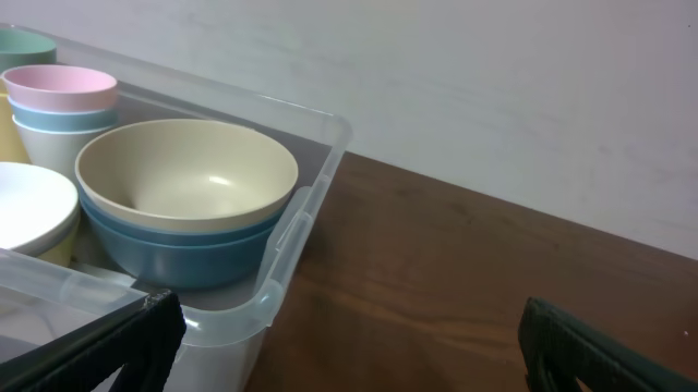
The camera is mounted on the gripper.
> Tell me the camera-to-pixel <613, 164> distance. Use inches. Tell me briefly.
Estimated at 21.2 inches.
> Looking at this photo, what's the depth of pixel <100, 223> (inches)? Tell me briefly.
Somewhere near 9.9 inches.
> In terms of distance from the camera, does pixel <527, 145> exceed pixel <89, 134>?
yep
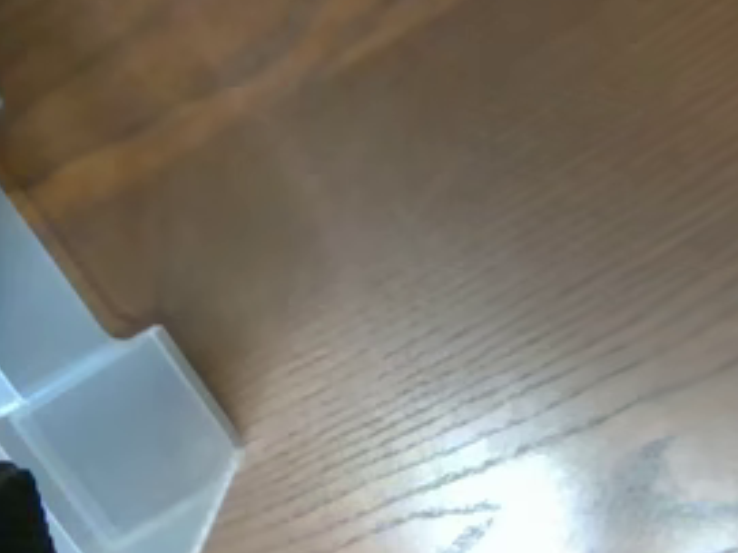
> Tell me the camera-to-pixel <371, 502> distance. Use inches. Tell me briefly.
Estimated at 14.2 inches.
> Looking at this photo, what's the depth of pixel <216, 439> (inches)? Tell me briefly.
Somewhere near 14.1 inches.
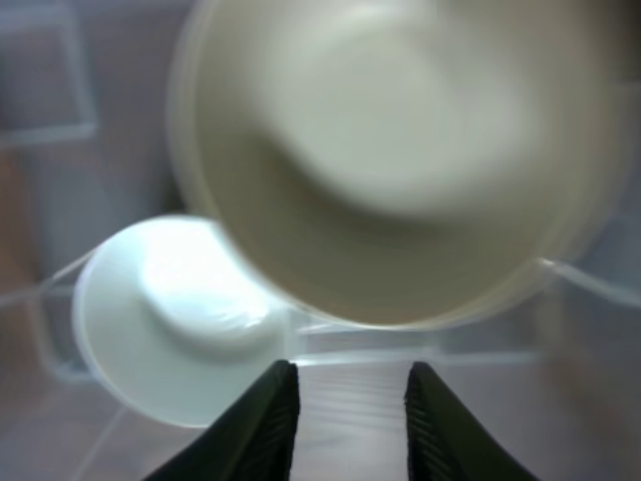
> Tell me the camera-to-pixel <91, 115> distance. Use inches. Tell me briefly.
Estimated at 11.0 inches.
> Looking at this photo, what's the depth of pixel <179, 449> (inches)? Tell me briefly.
Somewhere near 13.3 inches.
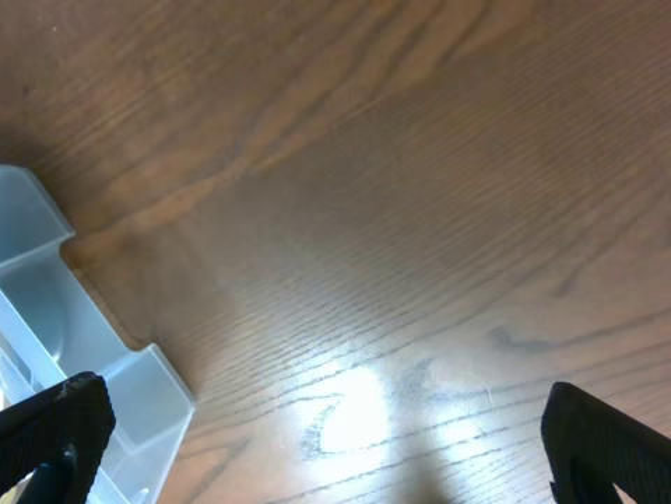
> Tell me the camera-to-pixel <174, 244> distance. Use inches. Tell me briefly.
Estimated at 13.1 inches.
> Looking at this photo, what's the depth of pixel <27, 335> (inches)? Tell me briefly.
Somewhere near 9.7 inches.
